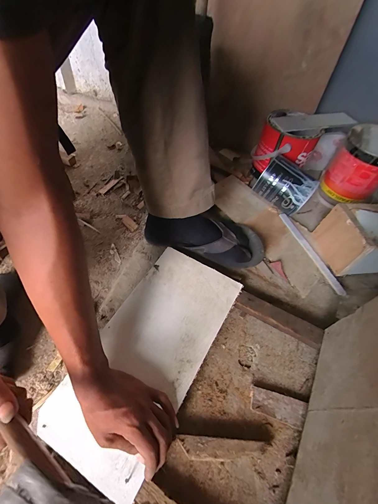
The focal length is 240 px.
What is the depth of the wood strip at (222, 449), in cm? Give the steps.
Edge pixels: (176, 439), (267, 446)
Physical size ≈ 13.1 cm
Apparent size = √((267 - 176)² + (446 - 439)²) = 91 px
Depth = focal length × physical size / apparent size = 240 × 13.1 / 91 = 34.5 cm
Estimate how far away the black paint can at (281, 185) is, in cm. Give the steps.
Edge pixels: (263, 170), (306, 202)
Physical size ≈ 13.4 cm
Apparent size = √((306 - 263)² + (202 - 170)²) = 54 px
Depth = focal length × physical size / apparent size = 240 × 13.4 / 54 = 59.6 cm
